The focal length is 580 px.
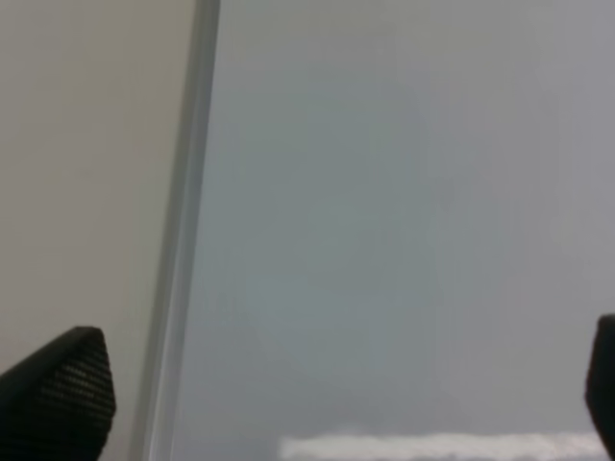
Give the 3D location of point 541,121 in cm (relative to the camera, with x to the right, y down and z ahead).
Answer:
(17.7, -8.0, 44.3)

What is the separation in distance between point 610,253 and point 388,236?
14.4 cm

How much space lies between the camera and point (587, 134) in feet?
1.434

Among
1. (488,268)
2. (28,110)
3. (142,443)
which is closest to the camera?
(142,443)

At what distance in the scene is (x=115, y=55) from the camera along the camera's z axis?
48.1 centimetres

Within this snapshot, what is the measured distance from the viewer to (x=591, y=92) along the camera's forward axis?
17.99 inches

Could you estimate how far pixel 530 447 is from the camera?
1.018ft

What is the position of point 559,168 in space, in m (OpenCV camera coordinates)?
(0.181, -0.042, 0.422)

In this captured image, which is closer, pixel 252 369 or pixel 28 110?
pixel 252 369

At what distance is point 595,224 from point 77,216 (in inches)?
13.87

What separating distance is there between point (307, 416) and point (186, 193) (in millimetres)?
182

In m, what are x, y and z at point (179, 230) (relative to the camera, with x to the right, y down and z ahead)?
(-0.087, 0.002, 0.400)

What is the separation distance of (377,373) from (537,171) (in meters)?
0.194

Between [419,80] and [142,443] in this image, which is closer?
[142,443]

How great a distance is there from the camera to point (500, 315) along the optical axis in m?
0.358

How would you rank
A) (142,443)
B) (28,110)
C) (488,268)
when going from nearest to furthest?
(142,443), (488,268), (28,110)

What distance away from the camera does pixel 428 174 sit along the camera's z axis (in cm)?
42.1

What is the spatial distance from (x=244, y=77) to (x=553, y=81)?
24.5 centimetres

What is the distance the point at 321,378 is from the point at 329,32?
0.300m

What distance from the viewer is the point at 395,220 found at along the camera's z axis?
1.315ft

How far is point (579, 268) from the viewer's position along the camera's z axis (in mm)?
379

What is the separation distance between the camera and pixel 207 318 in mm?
359
